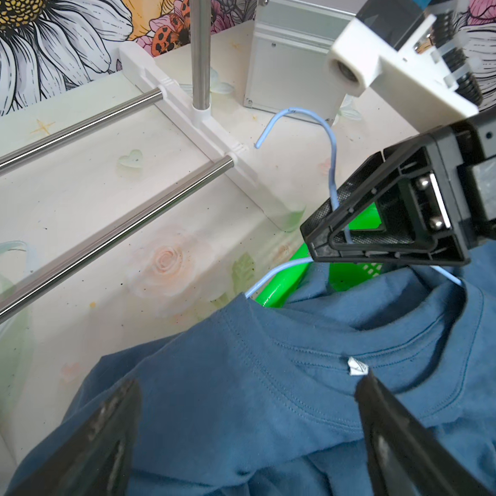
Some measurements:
if the hand moves 150mm straight ahead, does it still fall short of the slate blue t-shirt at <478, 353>
[A] Yes
[B] No
B
Which way must you shift to be aligned with the slate blue t-shirt: left or right?
[A] right
[B] left
A
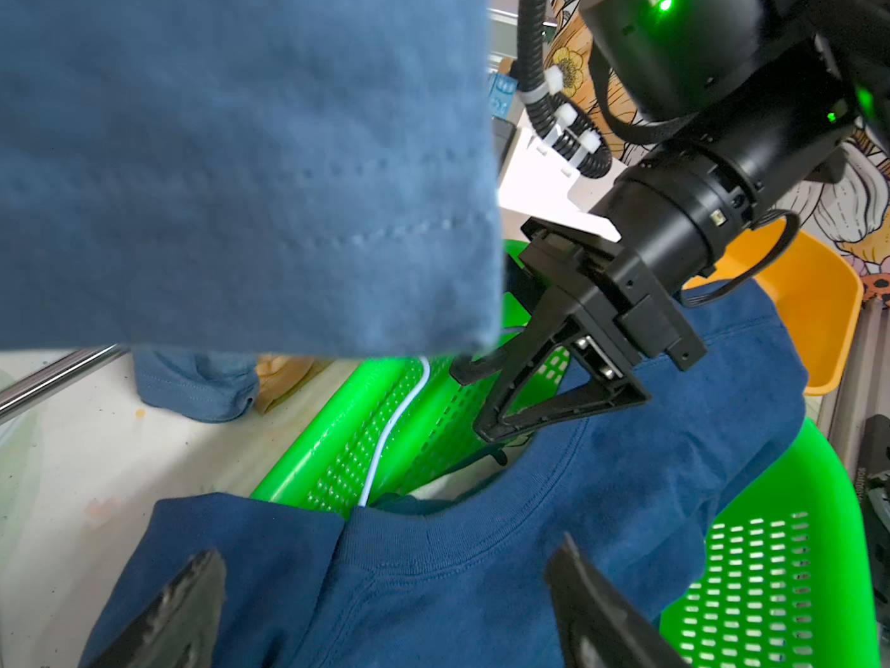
if the hand moves 110mm straight ahead, does it still fall short of the slate blue t-shirt at <390, 619>
[A] Yes
[B] No
B
